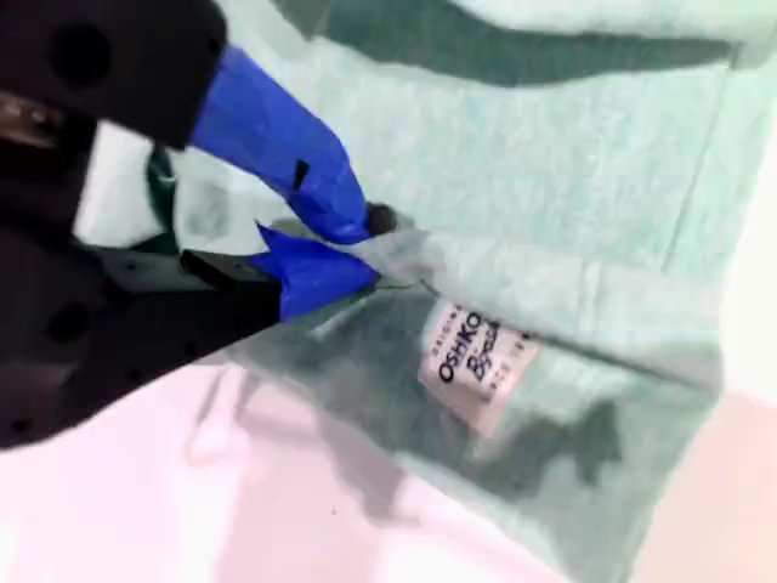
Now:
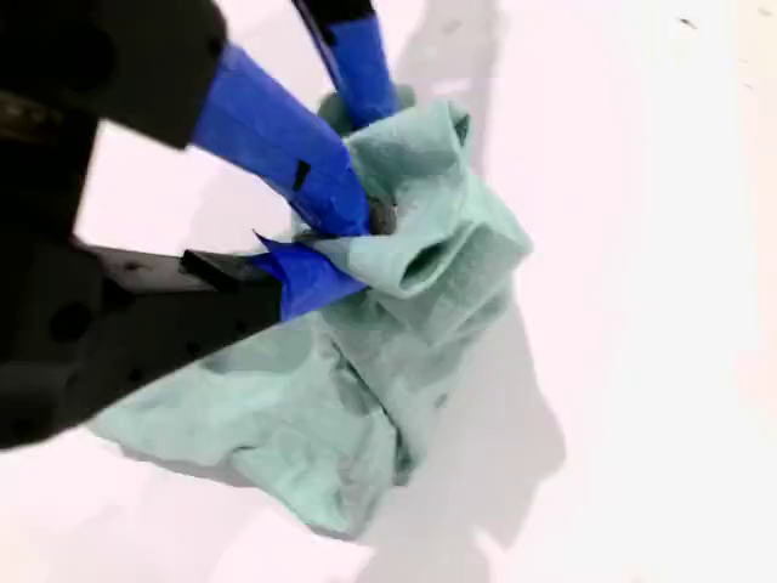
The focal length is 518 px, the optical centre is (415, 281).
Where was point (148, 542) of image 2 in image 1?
[156, 524]
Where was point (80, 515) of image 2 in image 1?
[81, 476]
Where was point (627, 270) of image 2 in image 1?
out of view
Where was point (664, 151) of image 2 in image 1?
out of view
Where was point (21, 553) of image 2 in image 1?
[34, 504]
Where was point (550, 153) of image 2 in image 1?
out of view
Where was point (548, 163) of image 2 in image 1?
out of view
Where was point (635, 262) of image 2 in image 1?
out of view
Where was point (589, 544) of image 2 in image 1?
out of view
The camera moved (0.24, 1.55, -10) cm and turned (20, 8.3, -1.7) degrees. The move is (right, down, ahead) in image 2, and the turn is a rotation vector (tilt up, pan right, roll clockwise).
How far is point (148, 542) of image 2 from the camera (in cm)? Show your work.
Same point in image 1: (156, 524)
Lens distortion: too large to triangulate
Estimated depth ~ 21.6 cm
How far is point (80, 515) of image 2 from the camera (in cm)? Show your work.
Same point in image 1: (81, 476)
Lens distortion: too large to triangulate
Estimated depth ~ 23.1 cm
